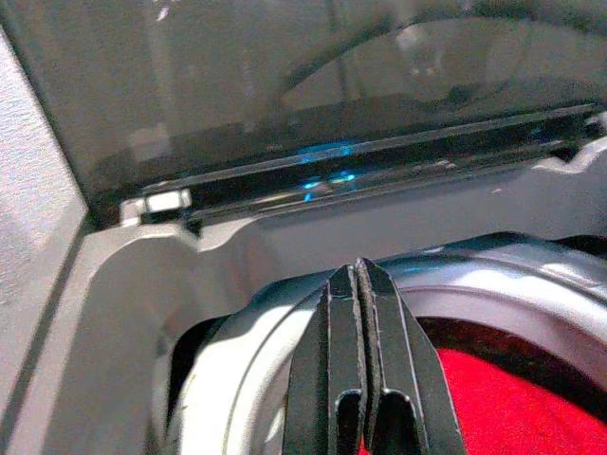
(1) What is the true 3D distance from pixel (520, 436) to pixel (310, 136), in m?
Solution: 0.319
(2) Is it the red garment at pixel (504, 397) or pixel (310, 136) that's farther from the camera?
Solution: red garment at pixel (504, 397)
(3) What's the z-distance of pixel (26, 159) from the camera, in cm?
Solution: 38.7
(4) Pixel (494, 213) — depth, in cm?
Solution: 32.3
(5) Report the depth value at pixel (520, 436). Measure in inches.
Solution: 13.4
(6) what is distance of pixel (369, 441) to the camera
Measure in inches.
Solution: 2.9
